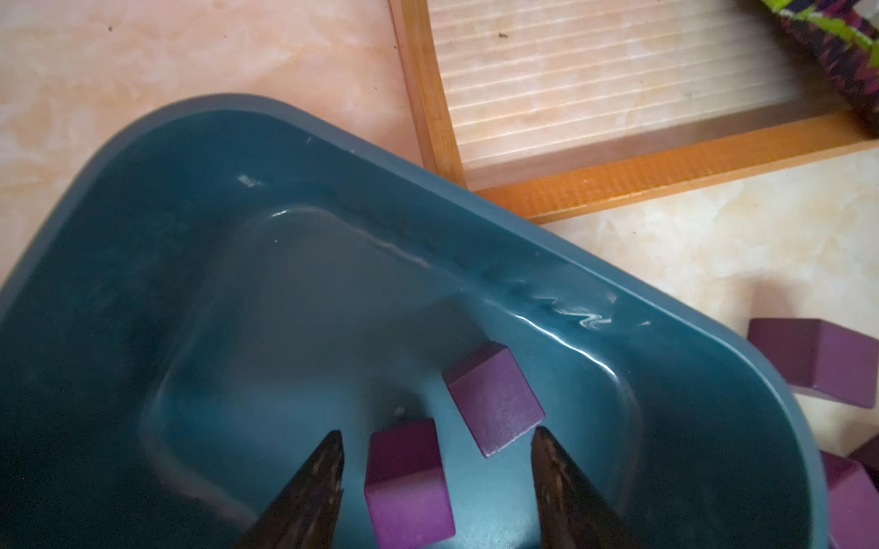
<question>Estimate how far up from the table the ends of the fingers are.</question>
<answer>roughly 5.7 centimeters</answer>
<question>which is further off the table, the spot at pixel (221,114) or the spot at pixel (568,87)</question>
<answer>the spot at pixel (221,114)</answer>
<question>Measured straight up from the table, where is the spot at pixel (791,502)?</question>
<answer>roughly 6.1 centimeters</answer>
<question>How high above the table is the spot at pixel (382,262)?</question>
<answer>roughly 0.0 centimeters</answer>
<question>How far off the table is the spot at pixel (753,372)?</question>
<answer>roughly 6.4 centimeters</answer>
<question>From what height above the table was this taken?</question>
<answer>roughly 15.7 centimeters</answer>
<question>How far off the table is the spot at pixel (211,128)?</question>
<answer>roughly 6.0 centimeters</answer>
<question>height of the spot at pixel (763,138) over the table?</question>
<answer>roughly 2.2 centimeters</answer>
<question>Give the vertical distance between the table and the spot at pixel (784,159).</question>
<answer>roughly 2.5 centimeters</answer>
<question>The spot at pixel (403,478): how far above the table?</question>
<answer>roughly 3.3 centimeters</answer>
